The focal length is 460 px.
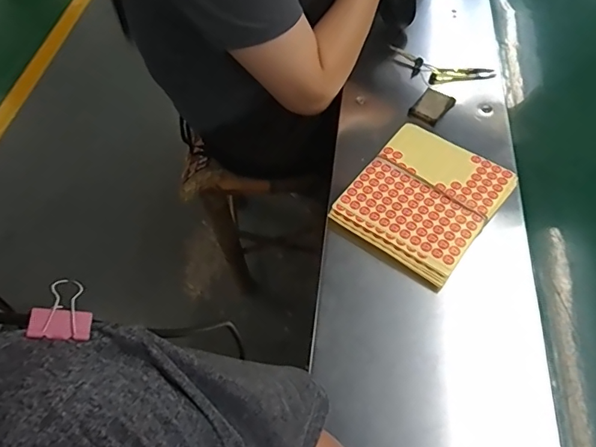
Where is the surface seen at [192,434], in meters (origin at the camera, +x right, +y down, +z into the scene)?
(-0.053, 0.106, 0.233)

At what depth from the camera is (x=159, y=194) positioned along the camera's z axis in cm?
186.5

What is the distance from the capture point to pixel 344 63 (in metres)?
0.660

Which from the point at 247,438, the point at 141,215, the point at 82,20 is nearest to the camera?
the point at 247,438

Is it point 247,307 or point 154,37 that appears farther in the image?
point 247,307

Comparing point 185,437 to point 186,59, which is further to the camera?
point 186,59

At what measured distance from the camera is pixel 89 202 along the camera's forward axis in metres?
1.782

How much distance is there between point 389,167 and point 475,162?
4.37 inches

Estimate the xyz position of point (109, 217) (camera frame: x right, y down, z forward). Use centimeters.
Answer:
(-74.5, -2.5, 183.6)

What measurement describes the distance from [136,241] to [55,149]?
45.4cm

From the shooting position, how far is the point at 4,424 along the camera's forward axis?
6.33 inches

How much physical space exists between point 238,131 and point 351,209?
0.318 m

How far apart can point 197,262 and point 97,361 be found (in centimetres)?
125.7

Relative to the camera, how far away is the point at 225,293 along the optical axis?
132.9cm

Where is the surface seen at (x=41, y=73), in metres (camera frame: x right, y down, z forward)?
(-1.070, -0.626, 1.937)

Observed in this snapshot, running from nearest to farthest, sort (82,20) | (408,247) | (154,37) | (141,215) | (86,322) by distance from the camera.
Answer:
(86,322) < (408,247) < (154,37) < (141,215) < (82,20)

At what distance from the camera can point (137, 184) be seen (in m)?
1.830

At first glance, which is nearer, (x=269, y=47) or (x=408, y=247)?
(x=408, y=247)

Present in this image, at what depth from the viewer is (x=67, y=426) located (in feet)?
0.560

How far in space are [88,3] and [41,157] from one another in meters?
0.884

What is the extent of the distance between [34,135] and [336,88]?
4.908ft

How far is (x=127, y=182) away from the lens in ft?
5.940

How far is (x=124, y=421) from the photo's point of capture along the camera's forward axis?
194mm
